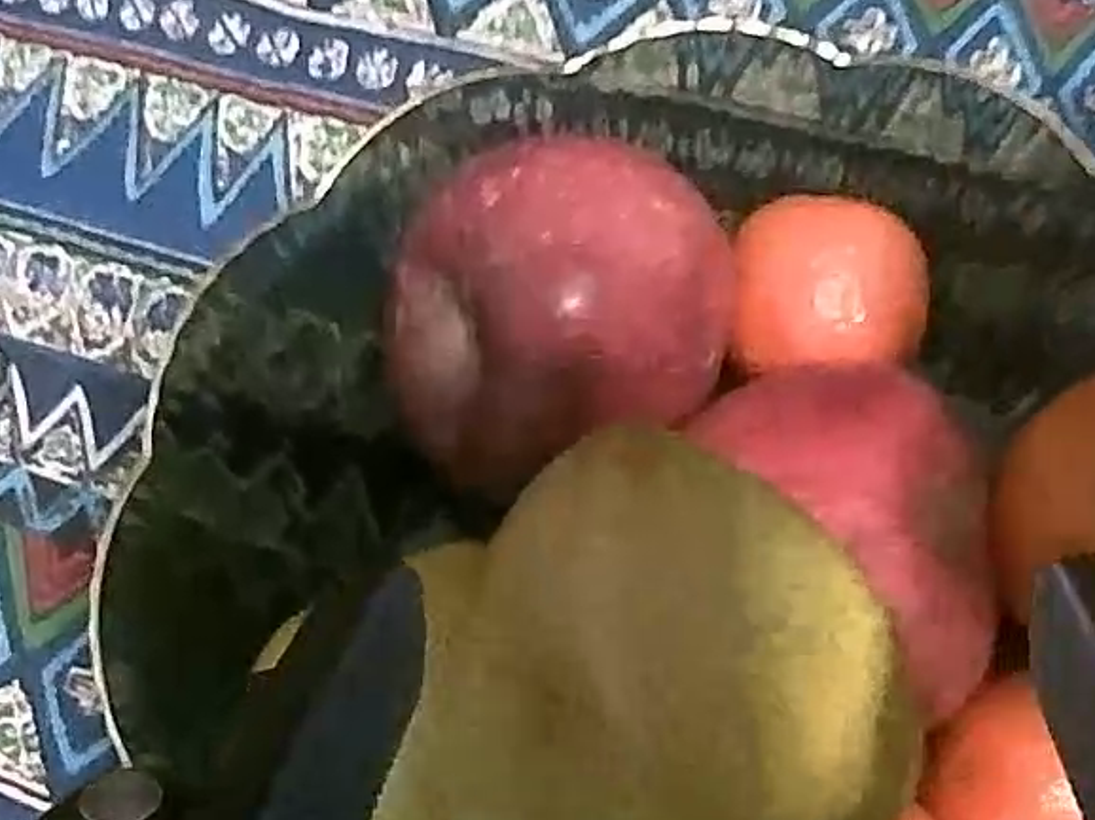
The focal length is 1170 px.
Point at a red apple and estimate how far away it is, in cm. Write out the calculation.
Pixel: (563, 283)
Opposite edges: (388, 373), (721, 226)
Span in the image = √((721 - 388)² + (373 - 226)²) = 364 px
Real span ≈ 6.9 cm
Distance = focal length × real span / span in the image = 1170 × 6.9 / 364 = 22.2 cm
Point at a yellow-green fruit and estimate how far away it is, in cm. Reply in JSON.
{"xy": [669, 720], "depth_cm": 12.4}
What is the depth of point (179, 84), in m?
0.274
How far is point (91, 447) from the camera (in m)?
0.239
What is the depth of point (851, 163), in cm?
27.6
